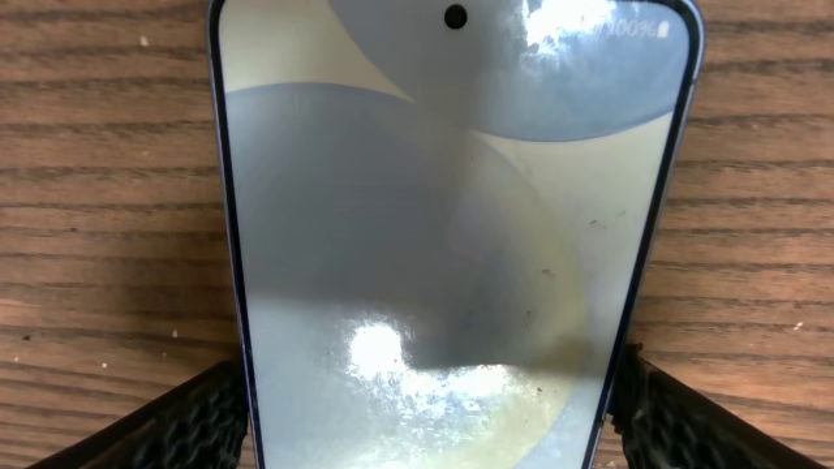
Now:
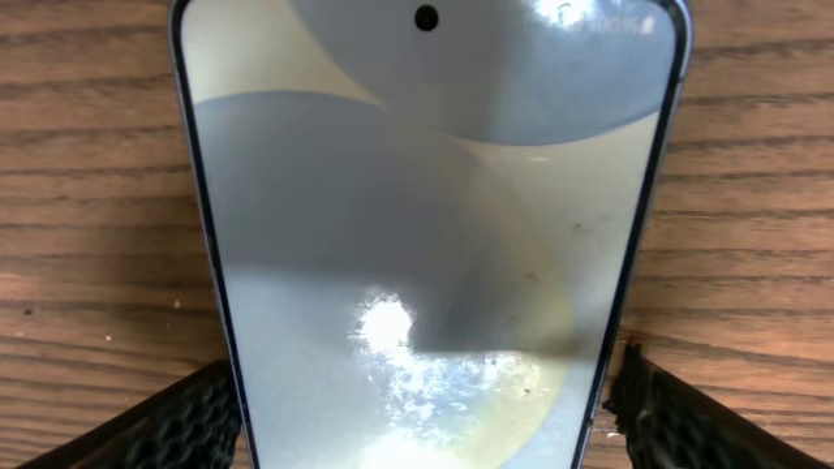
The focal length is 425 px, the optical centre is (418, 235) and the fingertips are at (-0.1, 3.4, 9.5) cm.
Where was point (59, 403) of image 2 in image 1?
[48, 428]
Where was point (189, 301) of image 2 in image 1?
[187, 331]
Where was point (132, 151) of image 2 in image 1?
[143, 189]
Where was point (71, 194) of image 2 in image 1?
[81, 227]
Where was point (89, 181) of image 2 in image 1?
[99, 215]
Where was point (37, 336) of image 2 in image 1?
[33, 362]
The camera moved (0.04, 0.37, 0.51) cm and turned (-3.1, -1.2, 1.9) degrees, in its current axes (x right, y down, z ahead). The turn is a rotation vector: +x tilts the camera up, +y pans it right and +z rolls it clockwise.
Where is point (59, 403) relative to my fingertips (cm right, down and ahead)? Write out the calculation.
Match in image 1: (48, 428)
Lens distortion: small
Without the rotation = (48, 428) rotated by (3.1, 1.2, -1.9) degrees = (78, 409)
Parallax in x = 78 - 59 = 19 px
Pixels from centre = 78 - 418 = -340 px
Depth = (focal length * move right - pixels from centre * move ahead) / parallax = (425 * 0.04 - (-340) * 0.51) / 19 = (17 - (-173.4)) / 19 = 190.4 / 19 = 10.0 cm
Right of the camera: about -8.6 cm
Down from the camera: about 4.0 cm
Offset = (right, down, depth) - fingertips = (-8.6, 4.0, 10.0) - (-0.1, 3.4, 9.5) = (-8.5, 0.6, 0.5) cm
Would closing now pinch that exact spot? no
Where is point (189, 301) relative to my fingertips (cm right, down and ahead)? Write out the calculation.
Match in image 1: (187, 331)
Lens distortion: small
Without the rotation = (187, 331) rotated by (3.1, 1.2, -1.9) degrees = (204, 313)
Parallax in x = 204 - 189 = 15 px
Pixels from centre = 204 - 418 = -214 px
Depth = (focal length * move right - pixels from centre * move ahead) / parallax = (425 * 0.04 - (-214) * 0.51) / 15 = (17 - (-109.14)) / 15 = 126.14 / 15 = 8.4 cm
Right of the camera = (x - centre x) * depth / focal length = (189 - 418) * 8.4 / 425 = -4.5 cm
Down from the camera = (y - centre y) * depth / focal length = (301 - 235) * 8.4 / 425 = 1.3 cm
Offset = (right, down, depth) - fingertips = (-4.5, 1.3, 8.4) - (-0.1, 3.4, 9.5) = (-4.4, -2.1, -1.1) cm
Would closing now pinch that exact spot? no
